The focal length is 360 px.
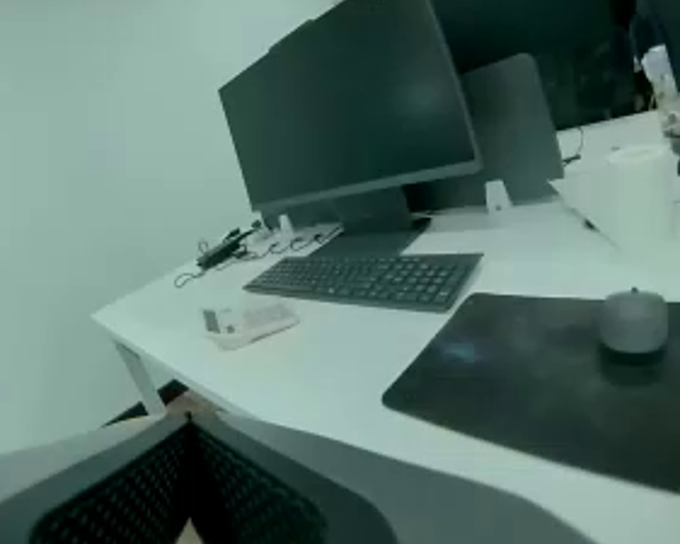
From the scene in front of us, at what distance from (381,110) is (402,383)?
1.334ft

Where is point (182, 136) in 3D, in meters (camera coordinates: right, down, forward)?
(-0.763, -0.697, 1.649)

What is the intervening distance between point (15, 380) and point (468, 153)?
1.675 metres

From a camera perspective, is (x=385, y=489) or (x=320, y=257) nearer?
(x=385, y=489)

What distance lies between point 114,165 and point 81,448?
1706 mm

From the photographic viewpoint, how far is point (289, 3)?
2281 millimetres

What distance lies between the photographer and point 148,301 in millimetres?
839

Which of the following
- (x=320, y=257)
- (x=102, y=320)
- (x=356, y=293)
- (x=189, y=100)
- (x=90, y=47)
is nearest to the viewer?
(x=356, y=293)

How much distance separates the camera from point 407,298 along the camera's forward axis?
1.564 feet

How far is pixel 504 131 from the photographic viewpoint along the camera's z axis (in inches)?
23.90

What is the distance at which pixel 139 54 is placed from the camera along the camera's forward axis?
1.475 meters

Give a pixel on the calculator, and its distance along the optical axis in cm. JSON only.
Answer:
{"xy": [248, 325], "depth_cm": 51.4}

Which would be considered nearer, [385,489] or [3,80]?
[385,489]

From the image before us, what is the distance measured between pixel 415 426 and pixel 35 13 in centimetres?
212.3

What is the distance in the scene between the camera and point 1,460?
0.178 ft

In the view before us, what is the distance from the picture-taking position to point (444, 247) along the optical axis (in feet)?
2.018

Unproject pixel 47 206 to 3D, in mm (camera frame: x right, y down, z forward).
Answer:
(-1196, -268, 1169)

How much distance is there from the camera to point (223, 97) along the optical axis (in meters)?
0.769
